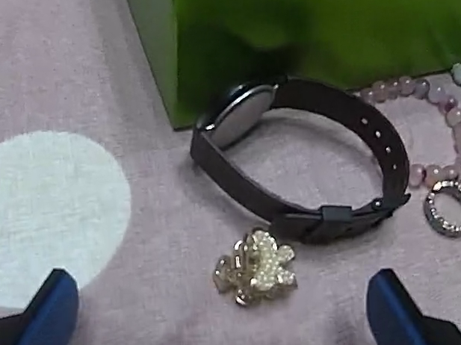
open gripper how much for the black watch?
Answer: From the image, the width of the black watch is estimated at 0.07 m.
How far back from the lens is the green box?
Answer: Relative to the camera, the green box sits at a depth of 0.15 m.
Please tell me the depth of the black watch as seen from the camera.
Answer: The black watch has a depth from the camera of 0.14 m.
